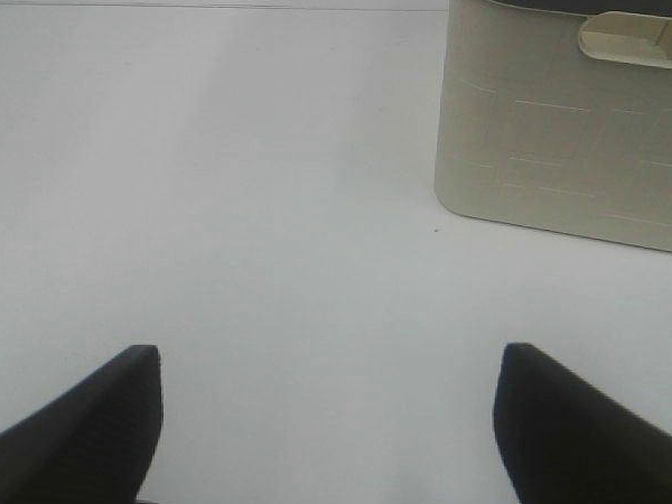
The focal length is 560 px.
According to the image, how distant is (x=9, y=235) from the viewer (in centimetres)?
45.2

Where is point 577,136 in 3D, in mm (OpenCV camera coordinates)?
(156, -75, 366)

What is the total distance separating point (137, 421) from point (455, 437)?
28.4 cm

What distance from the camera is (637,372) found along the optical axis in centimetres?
38.0

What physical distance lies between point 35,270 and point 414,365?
0.295 metres

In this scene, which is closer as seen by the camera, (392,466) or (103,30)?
(392,466)

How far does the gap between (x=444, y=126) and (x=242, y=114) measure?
0.224 metres

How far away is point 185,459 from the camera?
0.345 meters

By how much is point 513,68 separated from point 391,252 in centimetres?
16.4

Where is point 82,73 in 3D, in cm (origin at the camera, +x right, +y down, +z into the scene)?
(-26.9, -18.9, 59.1)

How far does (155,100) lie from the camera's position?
56.2cm

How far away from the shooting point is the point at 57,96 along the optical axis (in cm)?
56.5

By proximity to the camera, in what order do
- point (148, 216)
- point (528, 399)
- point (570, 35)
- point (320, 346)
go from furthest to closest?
point (148, 216) → point (320, 346) → point (570, 35) → point (528, 399)

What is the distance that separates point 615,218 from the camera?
0.421 metres

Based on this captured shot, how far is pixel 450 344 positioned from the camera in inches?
15.46

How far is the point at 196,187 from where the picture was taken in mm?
485

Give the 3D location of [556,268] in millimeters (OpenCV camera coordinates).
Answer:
(168, 12, 432)

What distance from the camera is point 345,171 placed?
0.499m

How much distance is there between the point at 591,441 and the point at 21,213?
0.489m

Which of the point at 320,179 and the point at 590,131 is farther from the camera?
the point at 320,179

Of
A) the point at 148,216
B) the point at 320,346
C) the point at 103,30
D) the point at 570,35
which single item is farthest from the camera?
the point at 103,30

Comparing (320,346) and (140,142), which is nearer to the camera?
(320,346)

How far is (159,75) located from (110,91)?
53 millimetres
